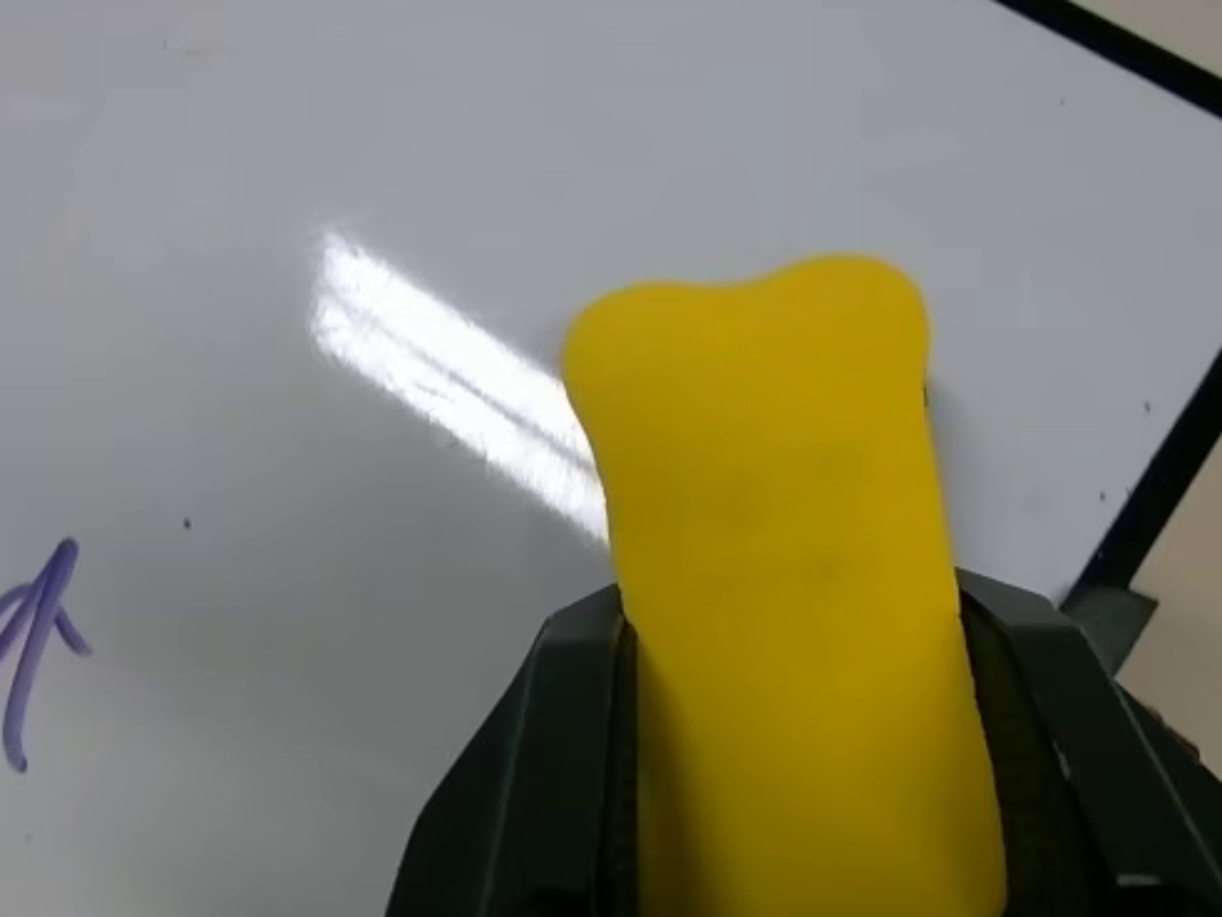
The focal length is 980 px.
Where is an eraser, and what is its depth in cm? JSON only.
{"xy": [778, 605], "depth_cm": 8.8}
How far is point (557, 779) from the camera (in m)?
0.068
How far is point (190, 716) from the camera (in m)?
0.115
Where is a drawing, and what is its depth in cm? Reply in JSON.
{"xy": [18, 639], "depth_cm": 11.8}
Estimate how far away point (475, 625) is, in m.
0.115
